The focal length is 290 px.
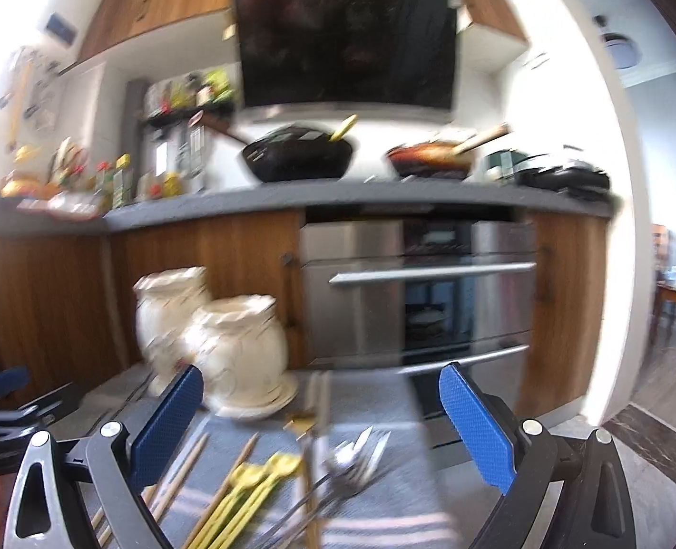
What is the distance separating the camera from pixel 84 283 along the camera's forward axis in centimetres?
44.9

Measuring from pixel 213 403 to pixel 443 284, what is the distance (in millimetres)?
528

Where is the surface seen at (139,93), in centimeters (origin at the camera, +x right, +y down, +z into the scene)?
(-86.4, -82.8, 89.4)

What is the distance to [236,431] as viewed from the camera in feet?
0.811

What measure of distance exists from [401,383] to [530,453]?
11.81 inches

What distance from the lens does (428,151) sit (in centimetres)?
79.3

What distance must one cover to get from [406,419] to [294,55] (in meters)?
1.170

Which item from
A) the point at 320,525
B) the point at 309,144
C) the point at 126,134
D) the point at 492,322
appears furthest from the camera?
the point at 126,134

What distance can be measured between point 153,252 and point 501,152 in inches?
49.92

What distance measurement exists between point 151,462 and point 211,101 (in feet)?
4.029

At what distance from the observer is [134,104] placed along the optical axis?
2.943 feet

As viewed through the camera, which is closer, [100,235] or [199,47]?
[100,235]

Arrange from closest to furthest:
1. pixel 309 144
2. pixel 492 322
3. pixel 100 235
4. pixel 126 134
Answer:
pixel 100 235
pixel 492 322
pixel 309 144
pixel 126 134

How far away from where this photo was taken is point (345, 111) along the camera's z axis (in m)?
1.045

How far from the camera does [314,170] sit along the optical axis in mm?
775

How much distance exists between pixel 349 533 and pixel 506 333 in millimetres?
682

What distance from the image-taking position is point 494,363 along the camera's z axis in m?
0.663

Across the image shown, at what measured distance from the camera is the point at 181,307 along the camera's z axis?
267 millimetres

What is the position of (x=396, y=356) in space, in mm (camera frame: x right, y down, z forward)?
(135, 184, 635)

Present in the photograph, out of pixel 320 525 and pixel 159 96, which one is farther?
pixel 159 96

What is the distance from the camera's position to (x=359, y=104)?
3.389 feet

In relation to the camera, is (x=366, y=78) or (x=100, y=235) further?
(x=366, y=78)

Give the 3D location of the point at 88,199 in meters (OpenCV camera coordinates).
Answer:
(-0.685, -0.219, 0.573)
